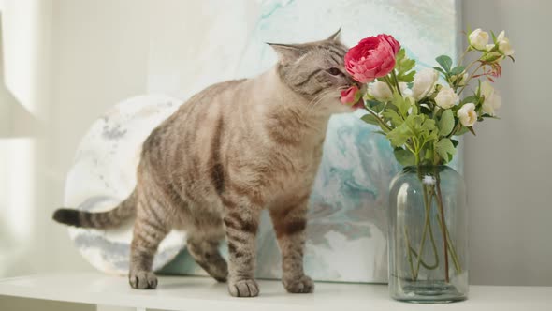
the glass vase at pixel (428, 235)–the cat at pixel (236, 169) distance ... 0.30 m
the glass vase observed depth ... 1.20 m
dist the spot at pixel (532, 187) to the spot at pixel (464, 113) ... 0.24 m
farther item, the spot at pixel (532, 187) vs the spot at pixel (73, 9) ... the spot at pixel (73, 9)
